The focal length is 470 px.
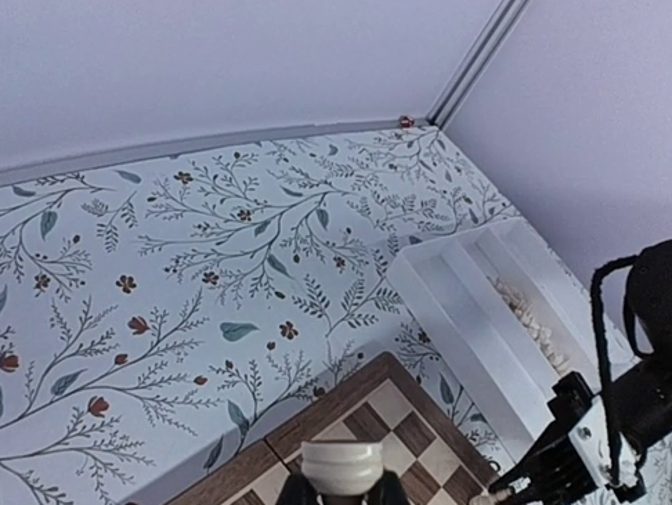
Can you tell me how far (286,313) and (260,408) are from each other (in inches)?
3.78

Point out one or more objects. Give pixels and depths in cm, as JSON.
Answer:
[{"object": "board", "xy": [455, 473], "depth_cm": 34.2}]

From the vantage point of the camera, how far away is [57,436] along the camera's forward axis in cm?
26.0

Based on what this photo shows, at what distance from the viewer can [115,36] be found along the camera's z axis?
36.2 cm

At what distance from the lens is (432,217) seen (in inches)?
23.79

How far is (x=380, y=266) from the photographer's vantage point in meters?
0.50

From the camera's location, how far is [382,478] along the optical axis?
0.278ft

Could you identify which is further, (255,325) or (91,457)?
(255,325)

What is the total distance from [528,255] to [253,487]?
1.628 feet

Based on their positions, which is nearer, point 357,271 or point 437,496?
point 437,496

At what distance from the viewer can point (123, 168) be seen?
435mm

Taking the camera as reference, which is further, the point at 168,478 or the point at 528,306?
the point at 528,306

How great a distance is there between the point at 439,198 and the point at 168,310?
0.41 m

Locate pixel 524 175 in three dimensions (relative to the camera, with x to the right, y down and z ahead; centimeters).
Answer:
(32.4, -13.3, 76.1)

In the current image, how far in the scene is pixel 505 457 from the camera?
0.40 meters

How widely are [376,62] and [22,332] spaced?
21.72 inches

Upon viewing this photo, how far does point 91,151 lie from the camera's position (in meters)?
0.44

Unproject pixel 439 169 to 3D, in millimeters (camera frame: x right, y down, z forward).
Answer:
(157, -126, 699)
